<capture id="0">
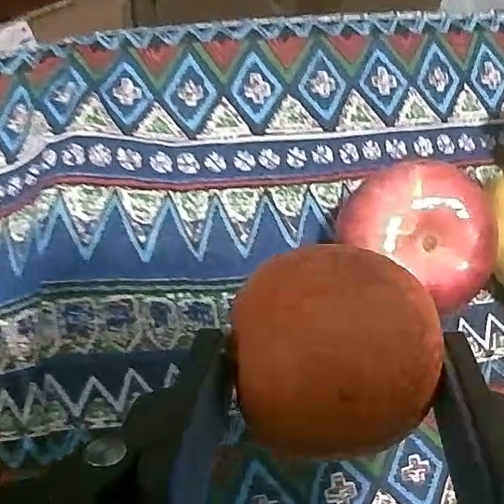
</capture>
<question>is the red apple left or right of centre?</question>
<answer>right</answer>
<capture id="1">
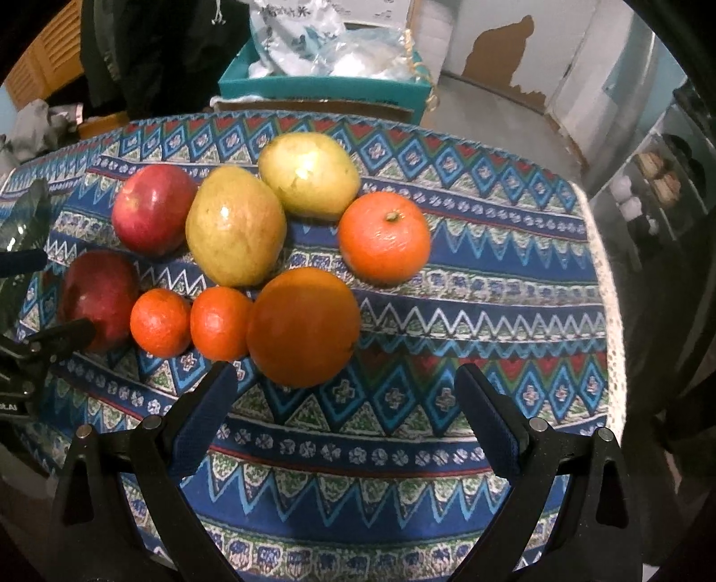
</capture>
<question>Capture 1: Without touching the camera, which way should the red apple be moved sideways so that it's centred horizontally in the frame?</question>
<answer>right</answer>
